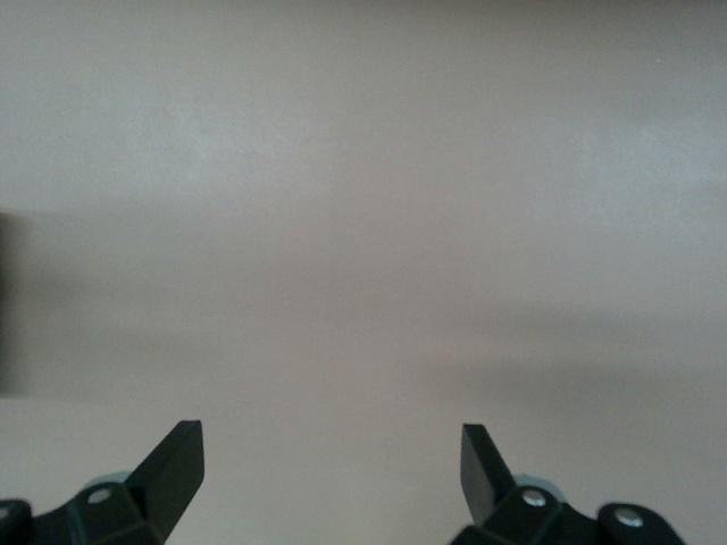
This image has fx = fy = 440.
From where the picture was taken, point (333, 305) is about 56.0 cm away.
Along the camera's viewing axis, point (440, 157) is 52.9 cm out.
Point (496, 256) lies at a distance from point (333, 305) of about 21.3 cm.
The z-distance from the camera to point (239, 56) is 52.3 cm.
